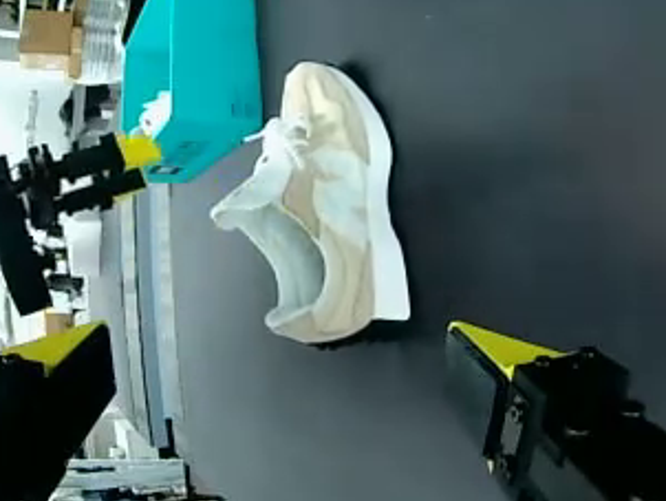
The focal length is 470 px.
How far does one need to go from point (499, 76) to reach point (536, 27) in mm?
50

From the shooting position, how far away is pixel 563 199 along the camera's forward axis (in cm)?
29.5

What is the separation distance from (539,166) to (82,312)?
4.721 m

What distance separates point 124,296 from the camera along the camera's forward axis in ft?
4.959

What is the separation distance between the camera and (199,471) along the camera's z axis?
950 millimetres

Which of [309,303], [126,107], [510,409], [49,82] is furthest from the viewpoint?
[49,82]

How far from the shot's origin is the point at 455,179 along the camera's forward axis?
37.2cm

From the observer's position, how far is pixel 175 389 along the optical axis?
3.453 ft

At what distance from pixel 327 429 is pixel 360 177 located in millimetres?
310

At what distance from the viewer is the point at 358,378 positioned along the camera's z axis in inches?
19.15

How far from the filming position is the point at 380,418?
458 millimetres

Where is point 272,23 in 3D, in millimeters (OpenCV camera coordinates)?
(-84, -325, 606)

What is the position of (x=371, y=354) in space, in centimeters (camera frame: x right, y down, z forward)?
(4.1, 10.7, 47.0)

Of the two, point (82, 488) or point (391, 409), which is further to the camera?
point (82, 488)

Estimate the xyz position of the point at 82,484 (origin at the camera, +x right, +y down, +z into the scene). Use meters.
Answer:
(-1.147, 1.211, 1.824)

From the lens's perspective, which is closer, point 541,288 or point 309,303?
point 541,288

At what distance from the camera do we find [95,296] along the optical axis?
2159 millimetres

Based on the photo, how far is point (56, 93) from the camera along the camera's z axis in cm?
420.0

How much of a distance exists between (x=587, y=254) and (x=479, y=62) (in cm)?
17.4

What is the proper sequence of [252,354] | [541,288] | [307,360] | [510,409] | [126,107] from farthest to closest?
[126,107] → [252,354] → [307,360] → [541,288] → [510,409]

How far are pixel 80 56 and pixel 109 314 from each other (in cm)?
170.6

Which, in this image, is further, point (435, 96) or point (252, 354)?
point (252, 354)

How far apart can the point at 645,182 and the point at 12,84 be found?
546.5 cm
